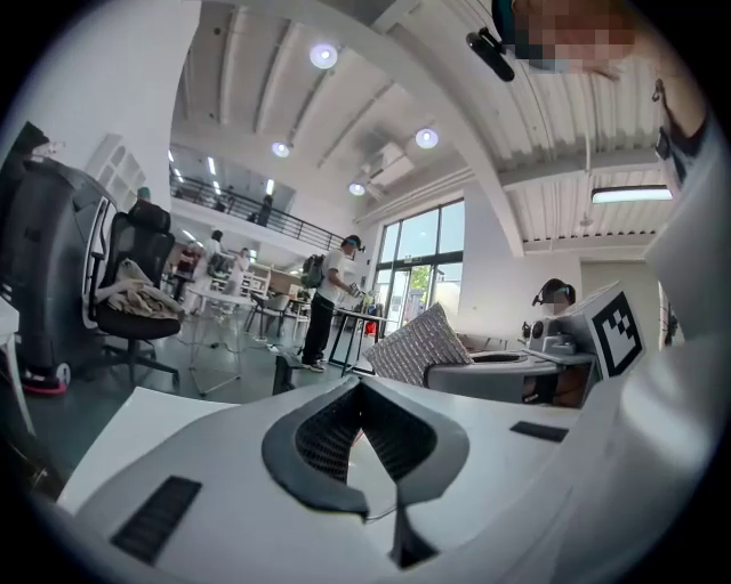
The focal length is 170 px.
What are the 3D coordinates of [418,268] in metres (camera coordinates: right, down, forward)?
(1.741, -0.558, 5.028)

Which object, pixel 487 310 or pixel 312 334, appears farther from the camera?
pixel 487 310

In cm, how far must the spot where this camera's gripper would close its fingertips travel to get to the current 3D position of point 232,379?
160.8

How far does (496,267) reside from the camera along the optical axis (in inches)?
118.07

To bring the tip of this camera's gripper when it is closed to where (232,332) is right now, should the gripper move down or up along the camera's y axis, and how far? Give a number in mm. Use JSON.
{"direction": "down", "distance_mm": 657}

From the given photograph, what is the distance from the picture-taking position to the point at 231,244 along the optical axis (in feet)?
16.86

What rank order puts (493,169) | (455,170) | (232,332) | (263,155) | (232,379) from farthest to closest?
1. (263,155)
2. (455,170)
3. (232,332)
4. (493,169)
5. (232,379)

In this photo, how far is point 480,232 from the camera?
341.9cm

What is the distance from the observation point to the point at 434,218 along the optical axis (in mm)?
4981

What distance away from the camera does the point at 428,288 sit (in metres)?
4.56

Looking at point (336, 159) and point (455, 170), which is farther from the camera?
point (336, 159)

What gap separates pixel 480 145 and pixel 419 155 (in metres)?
4.30

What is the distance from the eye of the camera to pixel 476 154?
46.46 inches

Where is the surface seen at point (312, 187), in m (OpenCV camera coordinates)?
(-1.882, -3.882, 6.042)

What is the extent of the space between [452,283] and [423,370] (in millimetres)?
4516

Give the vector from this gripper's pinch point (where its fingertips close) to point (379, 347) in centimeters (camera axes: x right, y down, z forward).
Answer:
(1.1, 0.7, 5.7)

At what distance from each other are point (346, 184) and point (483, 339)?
7.06 meters

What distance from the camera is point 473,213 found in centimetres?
363.0

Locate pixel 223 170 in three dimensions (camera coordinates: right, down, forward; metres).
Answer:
(-4.748, -4.042, 4.310)

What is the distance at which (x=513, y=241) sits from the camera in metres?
2.28

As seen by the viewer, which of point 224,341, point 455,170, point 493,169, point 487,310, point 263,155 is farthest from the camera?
point 263,155

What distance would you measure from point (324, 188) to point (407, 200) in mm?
3323

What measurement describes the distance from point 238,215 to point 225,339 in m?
4.93

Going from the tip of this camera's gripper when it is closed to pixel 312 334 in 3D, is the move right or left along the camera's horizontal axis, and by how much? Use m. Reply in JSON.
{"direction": "left", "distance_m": 0.560}

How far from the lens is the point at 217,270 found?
2.59m

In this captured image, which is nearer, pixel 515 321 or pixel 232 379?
pixel 232 379

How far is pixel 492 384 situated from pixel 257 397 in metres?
1.47
